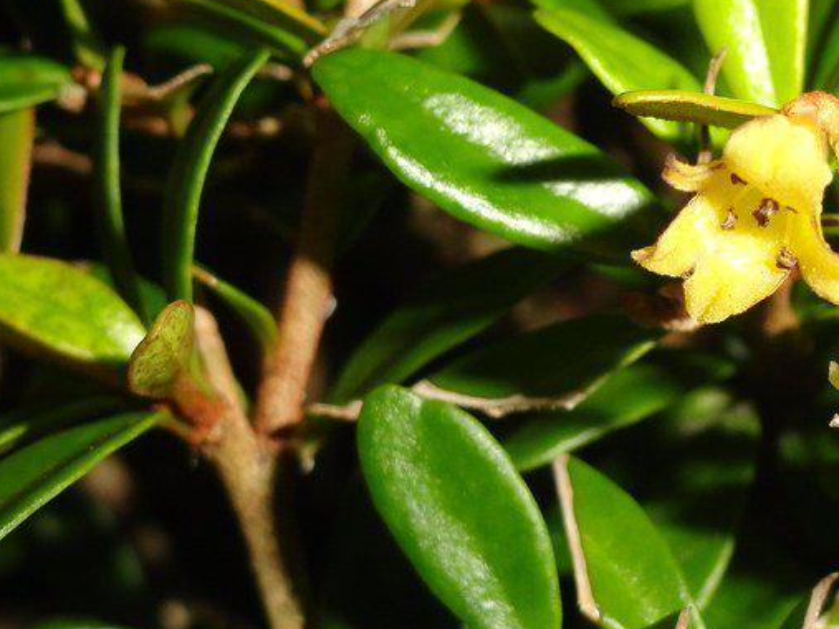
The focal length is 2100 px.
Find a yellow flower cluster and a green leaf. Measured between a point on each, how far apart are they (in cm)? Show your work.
Yellow flower cluster: pixel (786, 239), depth ≈ 11.4 cm
Green leaf: pixel (487, 154), depth ≈ 12.1 cm
Offset across the image ≈ 1.8 cm
Depth offset = 12.1 - 11.4 = 0.7 cm
Distance = sqrt(offset across the image^2 + depth offset^2) = sqrt(1.8^2 + 0.7^2) = 1.9 cm
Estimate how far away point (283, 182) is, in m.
0.15
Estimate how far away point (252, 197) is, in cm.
15.0
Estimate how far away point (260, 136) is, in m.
0.14
